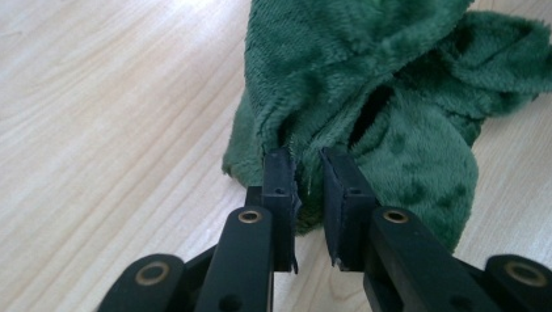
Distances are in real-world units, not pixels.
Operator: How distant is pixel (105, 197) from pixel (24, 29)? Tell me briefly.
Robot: The Euclidean distance from pixel (24, 29) to pixel (105, 197) measures 158 mm.
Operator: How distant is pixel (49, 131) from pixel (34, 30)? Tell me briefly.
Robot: The Euclidean distance from pixel (34, 30) to pixel (49, 131) measures 91 mm.
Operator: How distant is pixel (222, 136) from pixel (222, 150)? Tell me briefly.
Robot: The Euclidean distance from pixel (222, 150) to pixel (222, 136) measures 8 mm.
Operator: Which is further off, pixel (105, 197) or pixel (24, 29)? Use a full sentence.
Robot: Out of pixel (105, 197) and pixel (24, 29), the one further from the camera is pixel (24, 29).
